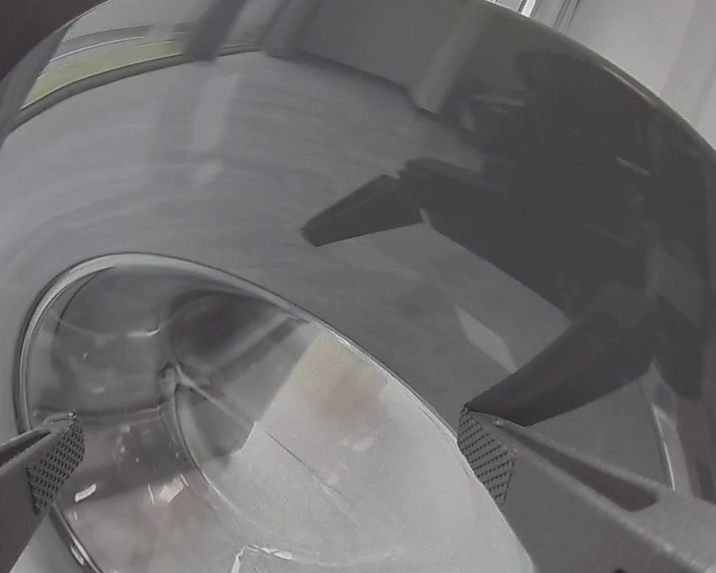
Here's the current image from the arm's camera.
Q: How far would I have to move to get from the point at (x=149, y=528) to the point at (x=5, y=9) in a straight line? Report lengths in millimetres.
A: 658
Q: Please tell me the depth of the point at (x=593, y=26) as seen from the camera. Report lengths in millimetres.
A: 1995
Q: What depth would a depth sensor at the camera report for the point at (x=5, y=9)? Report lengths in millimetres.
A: 121
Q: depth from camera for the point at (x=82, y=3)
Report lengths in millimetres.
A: 149
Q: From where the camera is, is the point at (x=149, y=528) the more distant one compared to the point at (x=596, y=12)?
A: No
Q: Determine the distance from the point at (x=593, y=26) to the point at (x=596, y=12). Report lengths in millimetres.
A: 91
